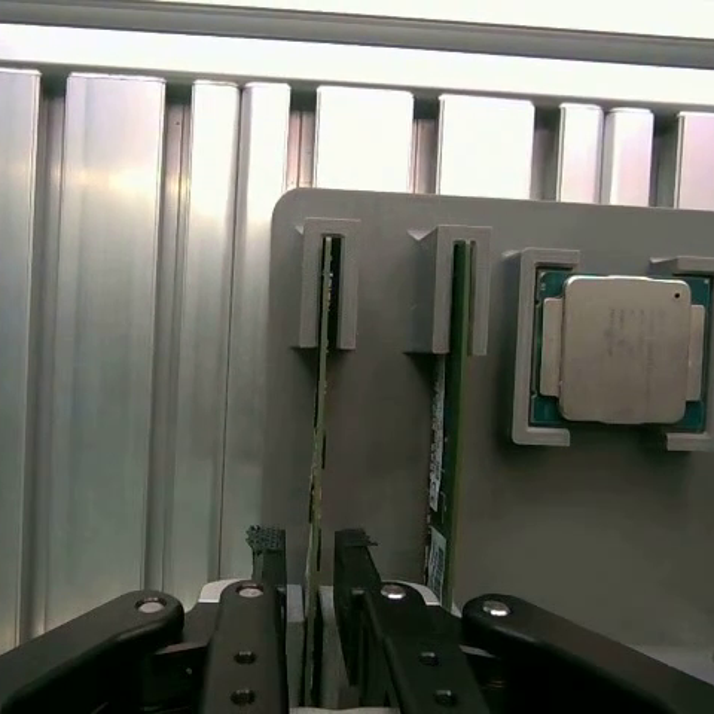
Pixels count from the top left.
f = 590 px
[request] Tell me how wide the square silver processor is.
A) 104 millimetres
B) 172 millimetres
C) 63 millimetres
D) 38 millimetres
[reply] D
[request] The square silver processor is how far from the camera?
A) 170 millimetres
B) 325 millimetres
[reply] A
